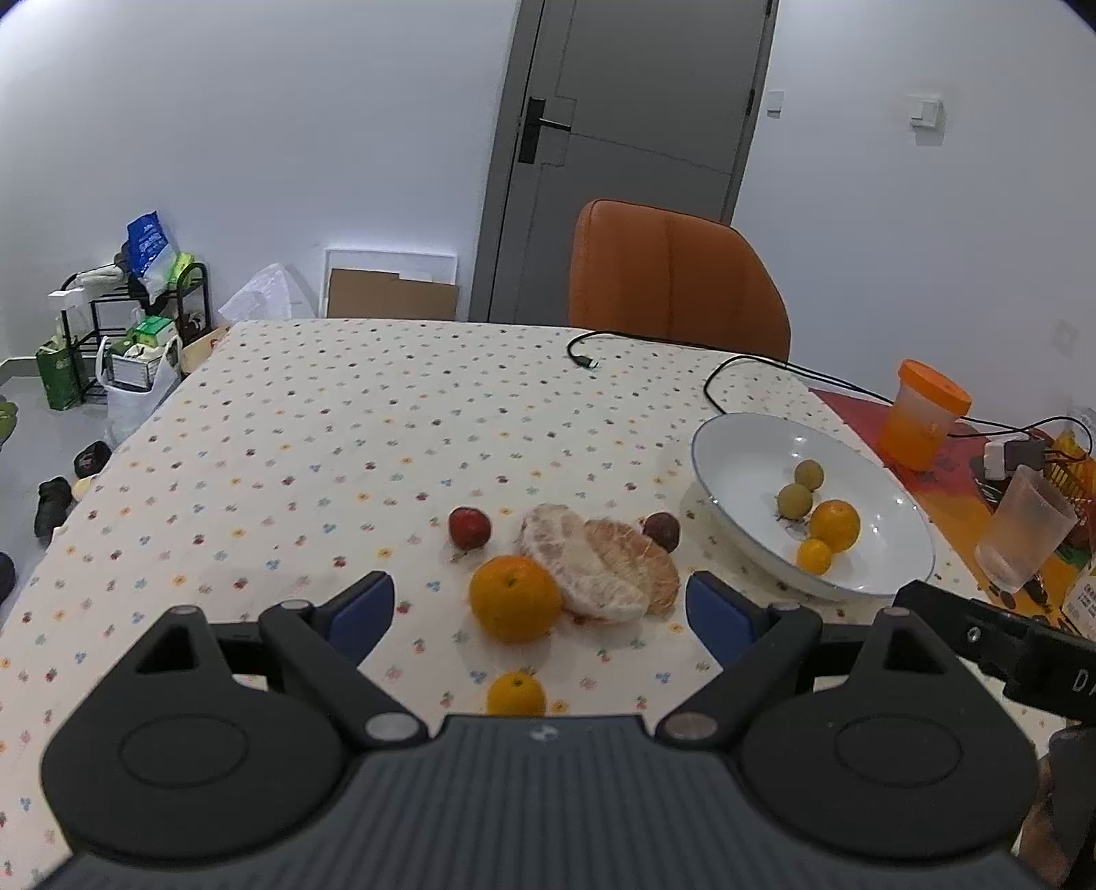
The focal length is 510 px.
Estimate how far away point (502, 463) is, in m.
0.351
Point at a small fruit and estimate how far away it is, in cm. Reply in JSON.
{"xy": [515, 693], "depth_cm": 18.8}
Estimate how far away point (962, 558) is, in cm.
35.3
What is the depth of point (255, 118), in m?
1.191
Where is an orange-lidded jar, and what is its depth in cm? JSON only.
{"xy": [930, 403], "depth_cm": 43.8}
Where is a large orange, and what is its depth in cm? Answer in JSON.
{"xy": [515, 598], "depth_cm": 21.8}
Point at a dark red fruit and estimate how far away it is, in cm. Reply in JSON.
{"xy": [659, 526], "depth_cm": 29.2}
